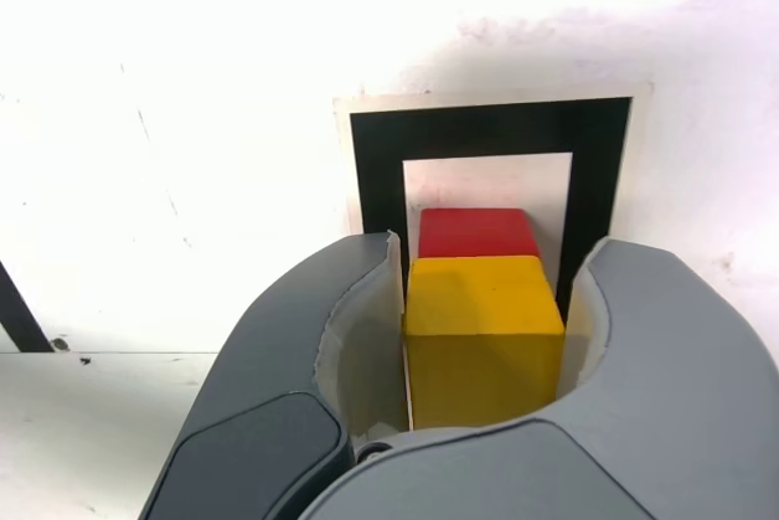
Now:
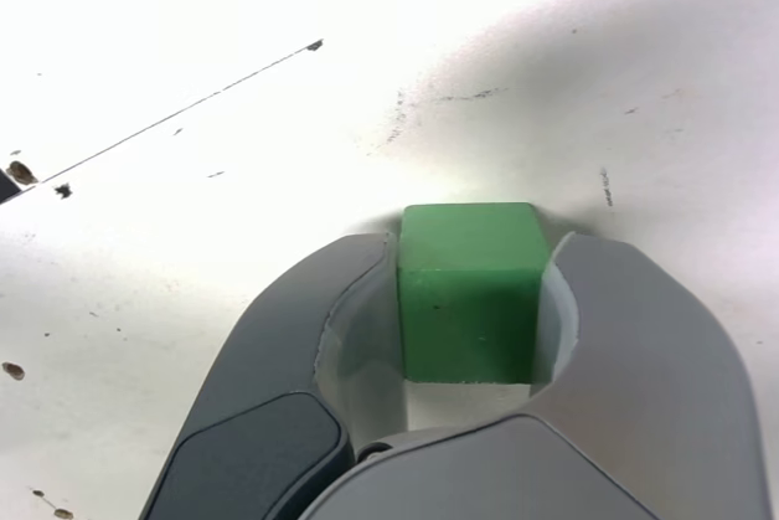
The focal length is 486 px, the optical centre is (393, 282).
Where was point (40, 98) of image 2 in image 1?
[94, 320]
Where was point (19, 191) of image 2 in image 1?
[53, 351]
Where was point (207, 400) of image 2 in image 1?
on the gripper
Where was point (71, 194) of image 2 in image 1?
[89, 363]
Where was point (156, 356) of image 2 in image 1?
[106, 452]
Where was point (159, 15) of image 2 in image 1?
[188, 314]
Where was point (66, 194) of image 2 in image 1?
[86, 362]
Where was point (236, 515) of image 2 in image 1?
on the gripper
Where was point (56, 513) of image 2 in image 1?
out of view
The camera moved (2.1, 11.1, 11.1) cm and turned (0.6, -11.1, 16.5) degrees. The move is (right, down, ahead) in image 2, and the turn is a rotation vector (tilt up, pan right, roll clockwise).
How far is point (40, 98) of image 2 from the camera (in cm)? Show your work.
Match in image 1: (94, 320)
Lens distortion: small
With the camera's turn undone = (94, 320) rotated by (-0.6, 11.1, -16.5) degrees = (231, 385)
Disparity in y = 385 - 98 = 287 px
Pixels from centre = 385 - 282 = 103 px
Depth = (focal length × move down - pixels from centre × move ahead) / disparity = (486 × 11.1 - 103 × 11.1) / 287 = (5394.6 - 1143.3) / 287 = 4251.3 / 287 = 14.8 cm
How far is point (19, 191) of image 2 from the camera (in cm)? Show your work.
Match in image 1: (53, 351)
Lens distortion: small
With the camera's turn undone = (53, 351) rotated by (-0.6, 11.1, -16.5) degrees = (206, 421)
Disparity in y = 421 - 191 = 230 px
Pixels from centre = 421 - 282 = 139 px
Depth = (focal length × move down - pixels from centre × move ahead) / disparity = (486 × 11.1 - 139 × 11.1) / 230 = (5394.6 - 1542.9) / 230 = 3851.7 / 230 = 16.7 cm
